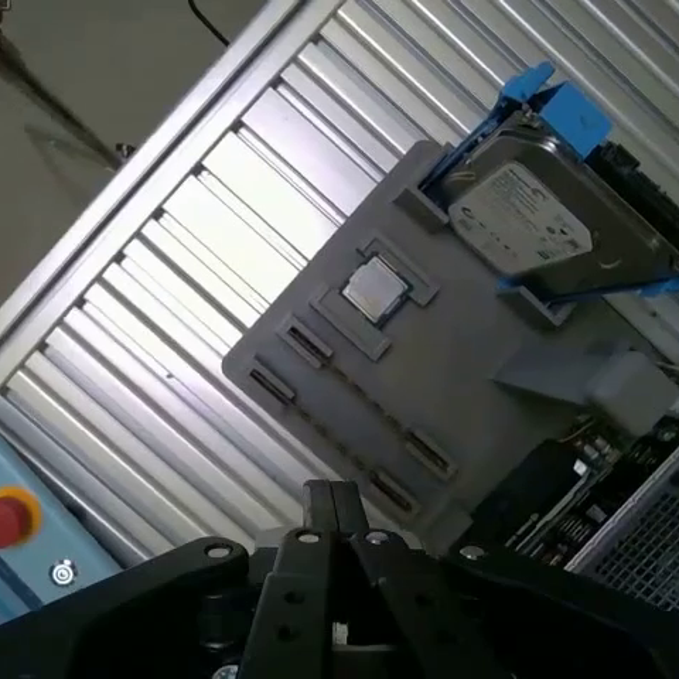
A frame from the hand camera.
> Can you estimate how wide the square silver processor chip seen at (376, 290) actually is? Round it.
3 cm
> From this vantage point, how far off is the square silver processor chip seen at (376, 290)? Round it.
36 cm
